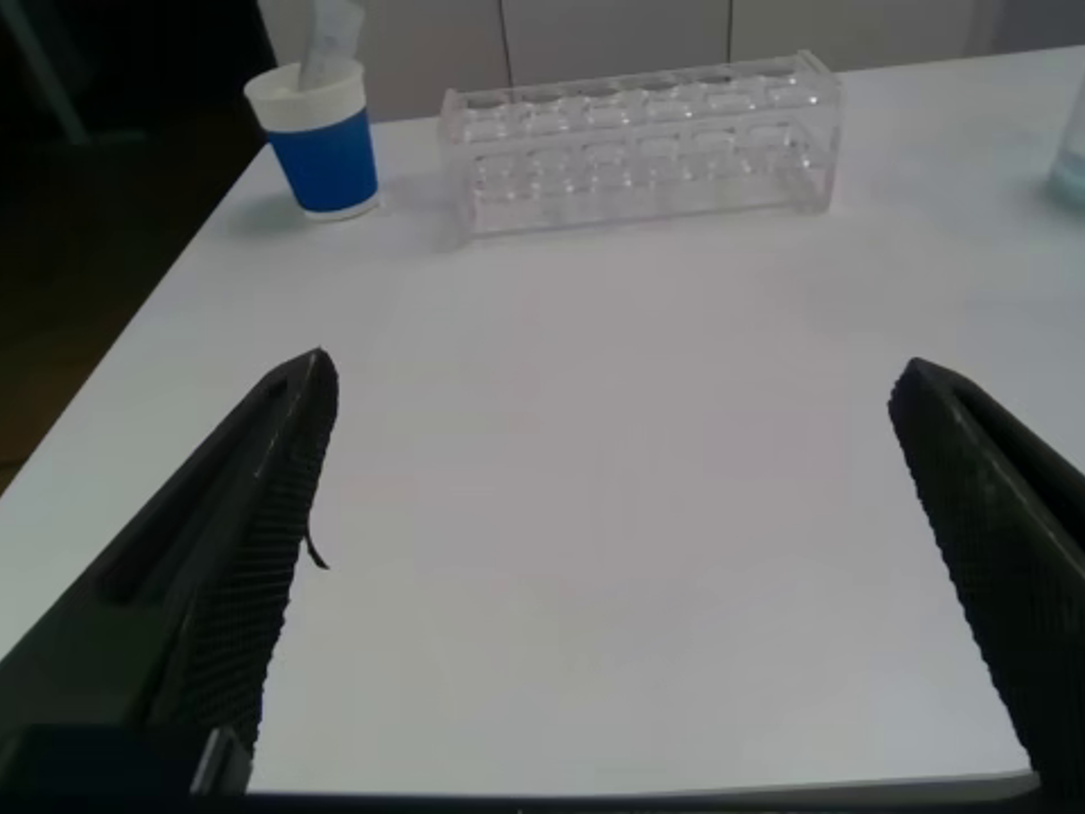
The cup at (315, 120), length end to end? Roughly 8.7 cm
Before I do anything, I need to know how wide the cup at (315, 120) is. Roughly 6.2 cm
